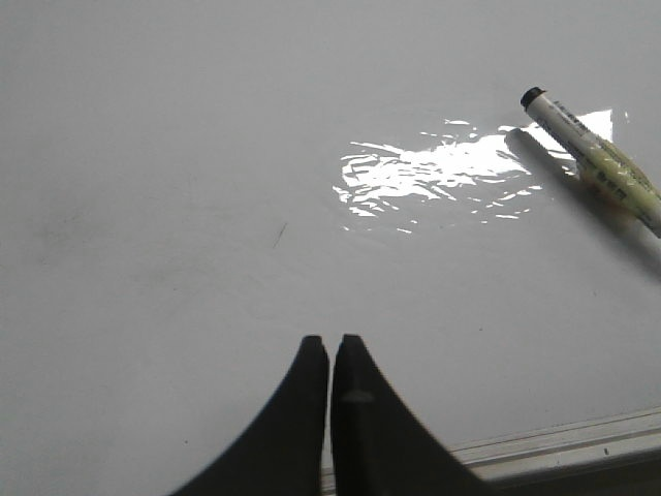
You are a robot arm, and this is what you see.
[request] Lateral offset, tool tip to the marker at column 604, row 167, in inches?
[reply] Right: 5.8in.
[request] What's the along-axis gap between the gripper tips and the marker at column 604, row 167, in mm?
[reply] Around 165mm.
